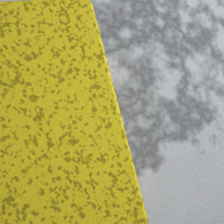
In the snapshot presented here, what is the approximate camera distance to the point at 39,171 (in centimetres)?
11.2

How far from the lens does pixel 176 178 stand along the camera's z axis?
0.16m

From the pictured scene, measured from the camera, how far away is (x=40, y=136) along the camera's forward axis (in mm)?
115

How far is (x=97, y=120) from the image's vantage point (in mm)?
125

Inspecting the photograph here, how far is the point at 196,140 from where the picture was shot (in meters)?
0.17

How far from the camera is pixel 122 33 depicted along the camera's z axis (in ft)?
0.56

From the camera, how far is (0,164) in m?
0.11

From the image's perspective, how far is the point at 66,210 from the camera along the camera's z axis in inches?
4.41

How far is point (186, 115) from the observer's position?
0.18 meters
